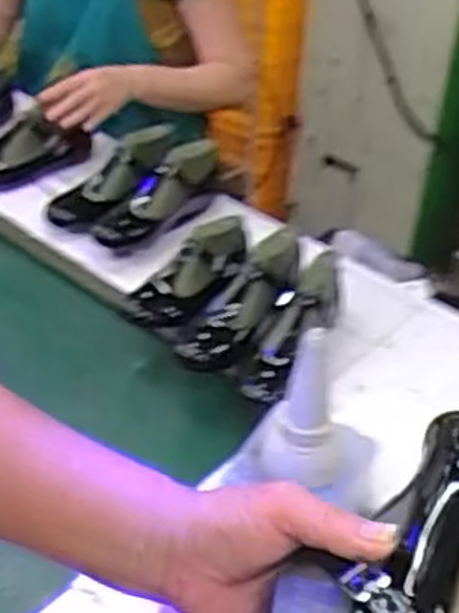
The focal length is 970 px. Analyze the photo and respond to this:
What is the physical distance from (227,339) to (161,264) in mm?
196

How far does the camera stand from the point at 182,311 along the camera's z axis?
1.153 metres

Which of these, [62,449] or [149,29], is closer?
[62,449]

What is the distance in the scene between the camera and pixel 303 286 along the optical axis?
110.5cm

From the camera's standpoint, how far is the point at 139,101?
1.504 m

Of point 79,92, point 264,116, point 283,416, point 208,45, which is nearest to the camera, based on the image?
point 283,416

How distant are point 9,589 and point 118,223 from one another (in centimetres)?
52.3

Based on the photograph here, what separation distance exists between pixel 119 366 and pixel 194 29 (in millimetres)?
666

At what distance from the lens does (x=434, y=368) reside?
43.66 inches

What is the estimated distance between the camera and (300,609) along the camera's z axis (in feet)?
1.528

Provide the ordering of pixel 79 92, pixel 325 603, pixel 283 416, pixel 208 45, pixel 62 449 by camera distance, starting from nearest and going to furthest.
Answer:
1. pixel 325 603
2. pixel 62 449
3. pixel 283 416
4. pixel 79 92
5. pixel 208 45

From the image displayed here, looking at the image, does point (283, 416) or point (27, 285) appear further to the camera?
point (27, 285)

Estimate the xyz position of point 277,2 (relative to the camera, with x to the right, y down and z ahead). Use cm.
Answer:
(10.6, -69.4, 230.9)

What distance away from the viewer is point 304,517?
1.550 ft

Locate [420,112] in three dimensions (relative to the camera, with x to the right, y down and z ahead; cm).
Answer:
(36.6, -37.2, 194.7)

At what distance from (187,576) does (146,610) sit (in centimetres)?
39.7

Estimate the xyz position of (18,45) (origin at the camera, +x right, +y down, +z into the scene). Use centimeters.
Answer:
(-39.1, -47.9, 181.1)

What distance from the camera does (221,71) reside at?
61.90 inches

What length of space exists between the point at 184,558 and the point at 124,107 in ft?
3.607

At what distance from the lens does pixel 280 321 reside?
3.675ft

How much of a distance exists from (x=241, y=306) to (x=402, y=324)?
0.676 ft

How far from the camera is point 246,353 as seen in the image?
3.495 feet

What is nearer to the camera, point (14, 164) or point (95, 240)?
point (95, 240)
